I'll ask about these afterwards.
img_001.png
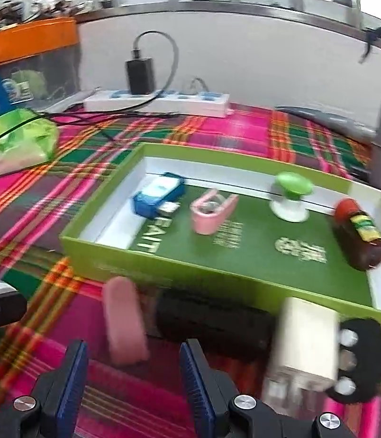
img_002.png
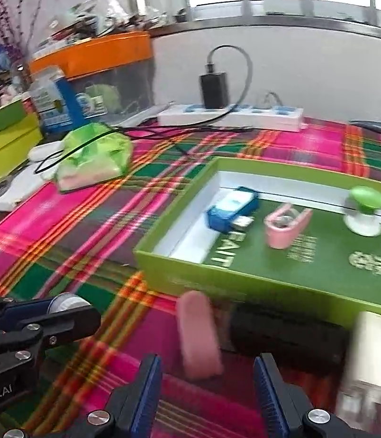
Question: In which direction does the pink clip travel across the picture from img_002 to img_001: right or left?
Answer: left

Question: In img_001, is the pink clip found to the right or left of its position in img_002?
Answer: left

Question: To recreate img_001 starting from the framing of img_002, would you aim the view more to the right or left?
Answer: right

